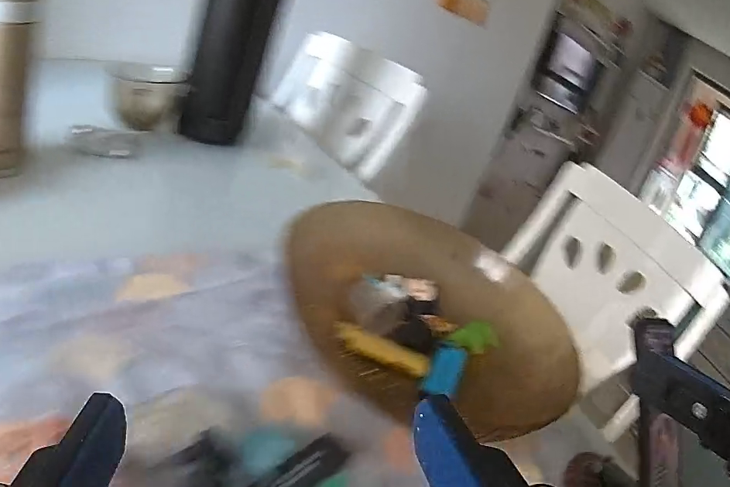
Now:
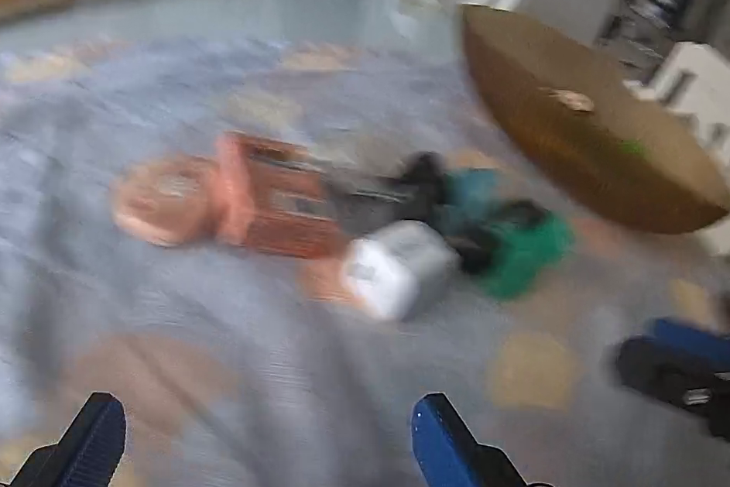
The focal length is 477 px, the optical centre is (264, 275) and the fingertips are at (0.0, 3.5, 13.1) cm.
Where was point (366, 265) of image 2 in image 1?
out of view
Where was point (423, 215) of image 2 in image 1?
out of view
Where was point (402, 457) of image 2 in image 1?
out of view
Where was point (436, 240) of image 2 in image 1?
out of view
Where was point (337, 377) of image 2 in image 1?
out of view
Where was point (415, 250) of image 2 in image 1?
out of view
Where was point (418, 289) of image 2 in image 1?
out of view
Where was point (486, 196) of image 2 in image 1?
[273, 451]
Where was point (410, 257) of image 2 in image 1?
out of view
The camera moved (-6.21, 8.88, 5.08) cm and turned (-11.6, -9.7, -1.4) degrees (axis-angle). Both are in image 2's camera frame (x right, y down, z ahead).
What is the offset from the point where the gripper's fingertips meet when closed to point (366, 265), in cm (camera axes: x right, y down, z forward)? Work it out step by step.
Match in image 1: out of view, so can't triangulate
Estimated depth ≈ 17.4 cm
Right of the camera = (x - centre x) * depth / focal length = (366 - 264) * 17.4 / 477 = 3.7 cm
Down from the camera = (y - centre y) * depth / focal length = (265 - 275) * 17.4 / 477 = -0.4 cm
Offset = (right, down, depth) - fingertips = (3.7, -0.4, 17.4) - (0.0, 3.5, 13.1) = (3.7, -3.9, 4.3) cm
Between the fingers? no
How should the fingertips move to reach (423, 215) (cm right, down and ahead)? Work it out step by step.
Match in image 1: out of view, so can't triangulate
Estimated depth ≈ 19.9 cm
Right of the camera ≈ 6.9 cm
Down from the camera ≈ -2.6 cm
Offset = (right, down, depth) - fingertips = (6.9, -2.6, 19.9) - (0.0, 3.5, 13.1) = (6.9, -6.1, 6.8) cm
Between the fingers? no
